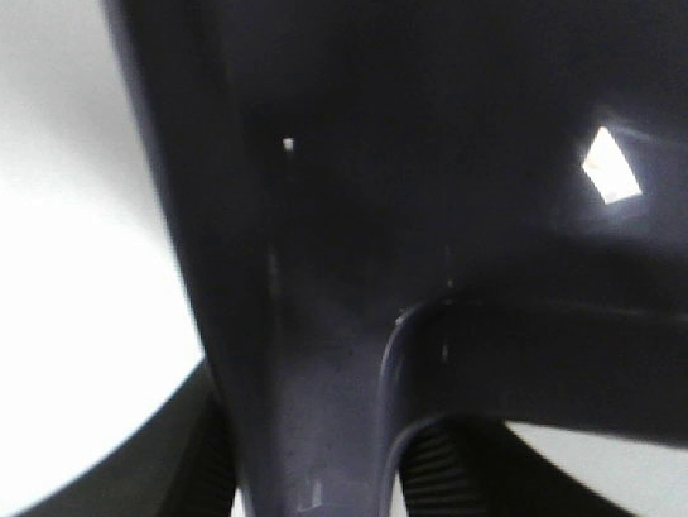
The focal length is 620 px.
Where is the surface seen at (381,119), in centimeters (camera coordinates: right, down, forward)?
(0.7, -2.6, 11.4)

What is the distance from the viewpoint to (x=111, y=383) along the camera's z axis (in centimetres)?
16.4

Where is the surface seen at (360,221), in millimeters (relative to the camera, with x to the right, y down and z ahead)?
(3, -7, 124)

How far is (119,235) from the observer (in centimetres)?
12.1

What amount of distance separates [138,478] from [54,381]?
0.357 ft

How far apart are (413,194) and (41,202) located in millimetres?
71

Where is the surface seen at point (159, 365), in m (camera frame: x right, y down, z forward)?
(-0.045, 0.026, 0.153)

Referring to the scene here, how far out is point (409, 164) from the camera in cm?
11.8

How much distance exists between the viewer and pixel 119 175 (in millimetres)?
111

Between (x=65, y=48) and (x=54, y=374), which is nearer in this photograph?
(x=65, y=48)

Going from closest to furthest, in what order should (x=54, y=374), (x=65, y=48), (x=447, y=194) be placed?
1. (x=65, y=48)
2. (x=447, y=194)
3. (x=54, y=374)

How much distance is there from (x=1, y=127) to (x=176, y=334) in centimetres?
5.9

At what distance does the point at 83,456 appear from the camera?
0.206 m

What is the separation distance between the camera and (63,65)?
0.304 feet

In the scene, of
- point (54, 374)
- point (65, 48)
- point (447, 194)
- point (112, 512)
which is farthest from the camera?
point (54, 374)

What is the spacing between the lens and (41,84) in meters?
0.095

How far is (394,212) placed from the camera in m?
0.123

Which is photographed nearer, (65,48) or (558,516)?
(558,516)

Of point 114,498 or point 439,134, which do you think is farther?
point 439,134

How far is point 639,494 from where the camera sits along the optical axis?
16.0 cm

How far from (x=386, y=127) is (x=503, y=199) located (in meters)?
0.027
